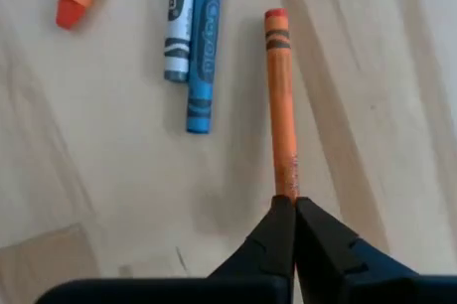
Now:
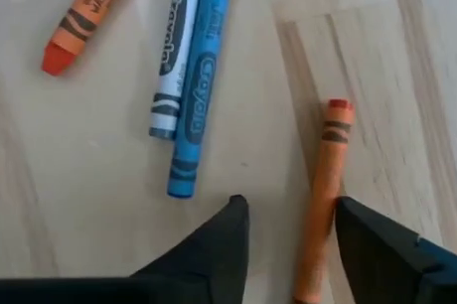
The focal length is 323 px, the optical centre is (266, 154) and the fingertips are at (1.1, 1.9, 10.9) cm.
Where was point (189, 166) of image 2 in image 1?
[204, 103]
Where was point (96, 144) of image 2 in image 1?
[115, 94]
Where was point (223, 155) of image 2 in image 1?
[233, 90]
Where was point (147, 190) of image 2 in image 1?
[167, 130]
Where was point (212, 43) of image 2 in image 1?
out of view
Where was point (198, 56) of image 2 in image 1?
out of view
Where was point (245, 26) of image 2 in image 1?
out of view
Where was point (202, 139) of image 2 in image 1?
[213, 78]
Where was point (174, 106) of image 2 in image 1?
[185, 49]
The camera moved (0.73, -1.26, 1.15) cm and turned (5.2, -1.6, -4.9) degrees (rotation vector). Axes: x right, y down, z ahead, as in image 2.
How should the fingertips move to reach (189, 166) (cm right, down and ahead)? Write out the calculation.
In image 1: (204, 103)
Lens distortion: small
Corrected for the turn = (204, 103) rotated by (-5.2, 1.6, 4.9) degrees = (217, 128)
Shift in y = 128 - 166 = -38 px
Pixels from centre = 128 - 154 = -26 px
Depth = (focal length * move down - pixels from centre * move ahead) / shift = (323 * (-1.26) - (-26) * 1.15) / (-38) = (-406.98 - (-29.9)) / (-38) = -377.08 / (-38) = 9.9 cm
Right of the camera = (x - centre x) * depth / focal length = (189 - 266) * 9.9 / 323 = -2.4 cm
Down from the camera = (y - centre y) * depth / focal length = (166 - 154) * 9.9 / 323 = 0.4 cm
Offset = (right, down, depth) - fingertips = (-2.4, 0.4, 9.9) - (1.1, 1.9, 10.9) = (-3.5, -1.5, -1.0) cm
Is that point where the fingertips would close? maybe
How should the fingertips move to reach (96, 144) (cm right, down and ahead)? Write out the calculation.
In image 1: (115, 94)
Lens distortion: small
Corrected for the turn = (115, 94) rotated by (-5.2, 1.6, 4.9) degrees = (132, 113)
Shift in x = 132 - 96 = 36 px
Pixels from centre = 132 - 266 = -134 px
Depth = (focal length * move right - pixels from centre * move ahead) / shift = (323 * 0.73 - (-134) * 1.15) / 36 = (235.79 - (-154.1)) / 36 = 389.89 / 36 = 10.8 cm
Right of the camera = (x - centre x) * depth / focal length = (96 - 266) * 10.8 / 323 = -5.7 cm
Down from the camera = (y - centre y) * depth / focal length = (144 - 154) * 10.8 / 323 = -0.3 cm
Offset = (right, down, depth) - fingertips = (-5.7, -0.3, 10.8) - (1.1, 1.9, 10.9) = (-6.8, -2.2, -0.1) cm
Is that point where the fingertips would close? no
